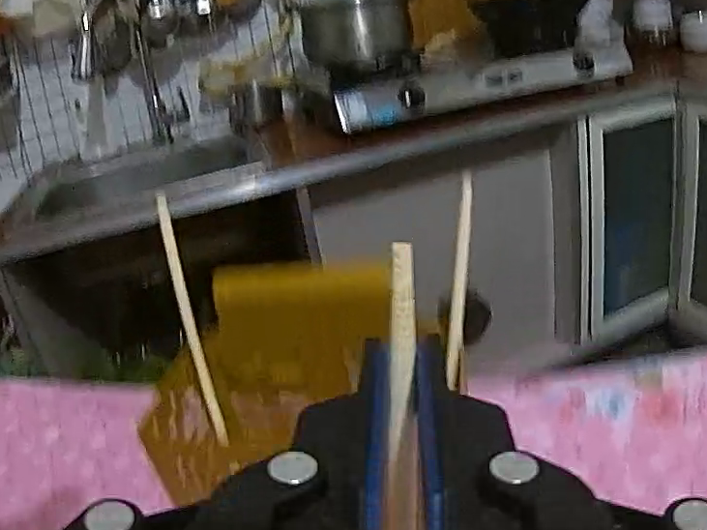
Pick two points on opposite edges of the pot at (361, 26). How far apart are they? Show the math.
Real size ~ 23.9 cm
Edge pixels: (301, 28), (412, 28)
Apparent size = 412 - 301 = 111 px
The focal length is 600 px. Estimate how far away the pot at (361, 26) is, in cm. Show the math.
Depth = focal length * real size / apparent size = 600 * 23.9 / 111 = 129.2 cm
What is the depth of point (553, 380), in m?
0.429
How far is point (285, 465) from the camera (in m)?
0.078
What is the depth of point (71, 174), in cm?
124.1
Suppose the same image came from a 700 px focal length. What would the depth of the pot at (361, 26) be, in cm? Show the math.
Depth = focal length * real size / apparent size = 700 * 23.9 / 111 = 150.7 cm
